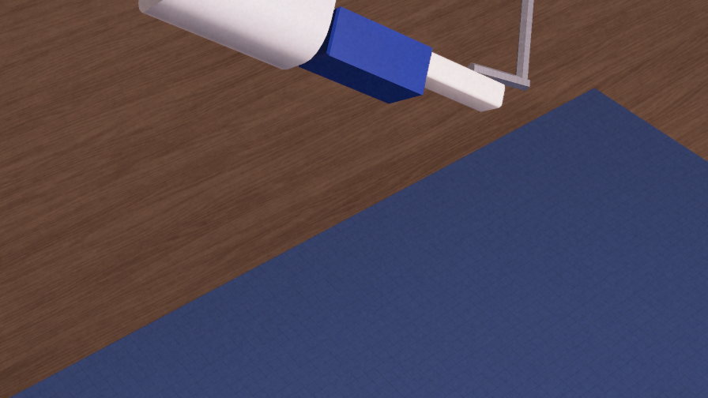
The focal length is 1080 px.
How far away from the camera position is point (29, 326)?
1894mm

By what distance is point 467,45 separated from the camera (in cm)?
256.7

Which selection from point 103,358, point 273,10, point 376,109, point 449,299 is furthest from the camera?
point 376,109

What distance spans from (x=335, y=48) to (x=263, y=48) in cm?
2.9

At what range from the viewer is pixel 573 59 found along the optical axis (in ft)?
8.324

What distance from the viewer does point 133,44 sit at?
2.527 meters

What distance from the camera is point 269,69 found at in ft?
8.113

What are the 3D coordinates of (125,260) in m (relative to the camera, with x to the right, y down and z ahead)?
(-0.426, 0.116, 2.017)

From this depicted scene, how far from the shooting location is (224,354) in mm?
795

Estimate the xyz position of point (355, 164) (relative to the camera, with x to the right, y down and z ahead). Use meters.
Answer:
(0.002, -0.071, 2.238)

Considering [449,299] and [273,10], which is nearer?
[273,10]

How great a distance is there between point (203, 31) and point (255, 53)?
23mm

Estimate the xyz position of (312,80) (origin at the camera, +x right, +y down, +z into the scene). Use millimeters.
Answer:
(-94, -269, 2447)

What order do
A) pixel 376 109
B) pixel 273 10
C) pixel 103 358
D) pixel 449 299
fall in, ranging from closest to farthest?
pixel 273 10 → pixel 103 358 → pixel 449 299 → pixel 376 109

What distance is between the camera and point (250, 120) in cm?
233.4

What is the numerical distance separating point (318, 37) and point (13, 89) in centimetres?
210.9

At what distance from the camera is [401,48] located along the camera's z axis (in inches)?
17.67

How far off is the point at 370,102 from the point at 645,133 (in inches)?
55.90

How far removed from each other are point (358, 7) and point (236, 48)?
228.1 cm

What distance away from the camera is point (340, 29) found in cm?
43.4

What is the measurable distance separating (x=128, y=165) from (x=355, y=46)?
6.025 ft

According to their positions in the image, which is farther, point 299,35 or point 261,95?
point 261,95
